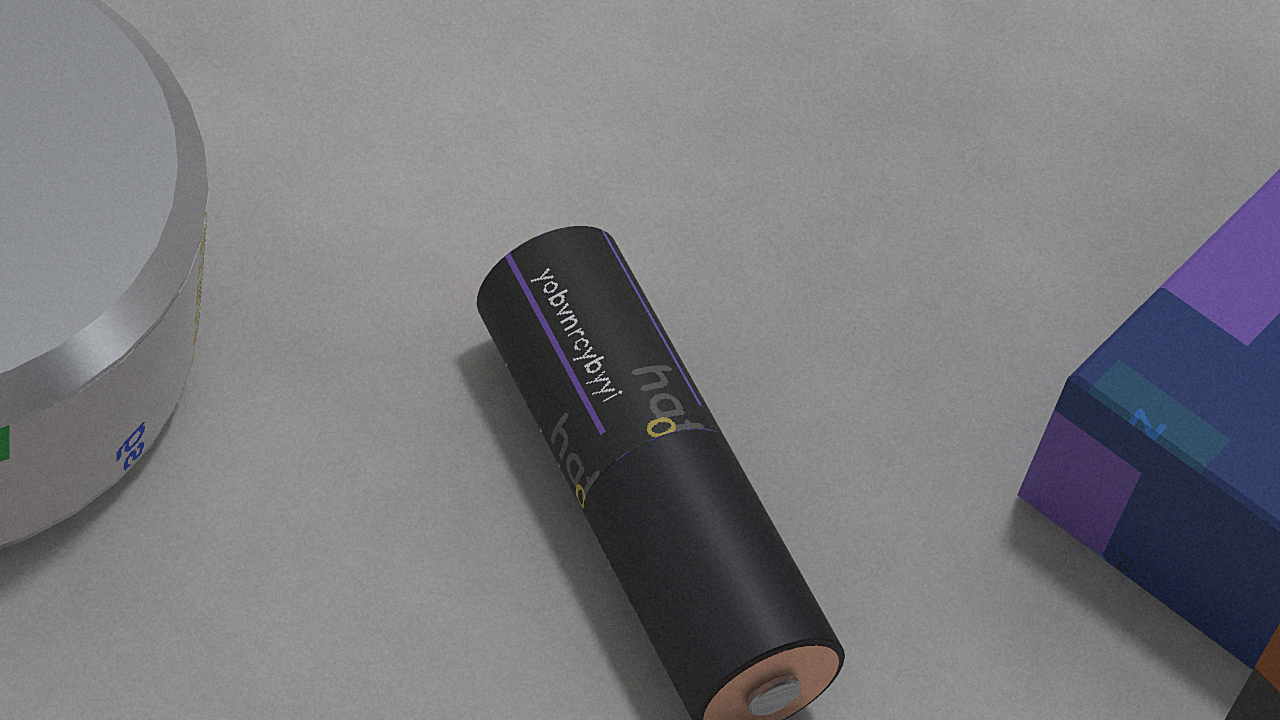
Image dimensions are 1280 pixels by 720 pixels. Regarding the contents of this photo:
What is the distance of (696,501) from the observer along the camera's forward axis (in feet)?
1.318

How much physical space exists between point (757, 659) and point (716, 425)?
0.038m

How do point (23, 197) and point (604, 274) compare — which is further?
point (604, 274)

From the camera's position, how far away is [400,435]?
42.7cm

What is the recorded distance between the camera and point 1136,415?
41.2cm

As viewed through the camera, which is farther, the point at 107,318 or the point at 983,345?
the point at 983,345

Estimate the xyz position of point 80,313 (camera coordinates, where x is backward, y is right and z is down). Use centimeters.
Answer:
(-38.7, -6.8, -0.6)

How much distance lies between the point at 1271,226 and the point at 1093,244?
3.7 centimetres

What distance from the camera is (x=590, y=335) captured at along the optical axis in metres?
0.416

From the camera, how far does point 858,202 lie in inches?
18.31

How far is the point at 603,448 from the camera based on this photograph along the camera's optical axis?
0.409 metres

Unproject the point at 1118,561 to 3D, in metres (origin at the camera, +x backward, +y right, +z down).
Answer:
(-0.429, 0.065, 0.027)

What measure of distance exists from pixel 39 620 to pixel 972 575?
0.404 ft

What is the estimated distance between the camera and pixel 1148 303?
42.4 cm

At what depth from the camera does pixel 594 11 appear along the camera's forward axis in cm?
48.0

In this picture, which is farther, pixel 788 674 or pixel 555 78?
pixel 555 78

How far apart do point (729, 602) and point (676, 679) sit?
13 mm
